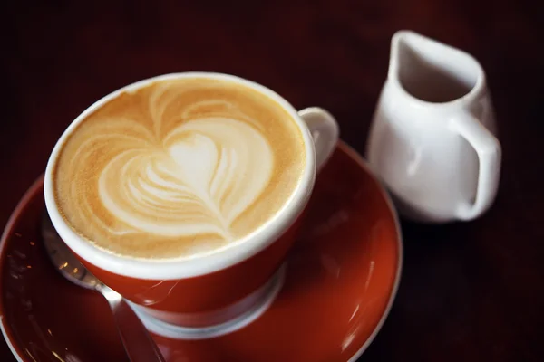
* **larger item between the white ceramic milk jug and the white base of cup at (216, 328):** The white ceramic milk jug
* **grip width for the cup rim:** 96 mm
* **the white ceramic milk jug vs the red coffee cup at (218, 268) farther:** The white ceramic milk jug
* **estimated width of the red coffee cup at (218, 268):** 99 mm
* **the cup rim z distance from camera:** 286 mm
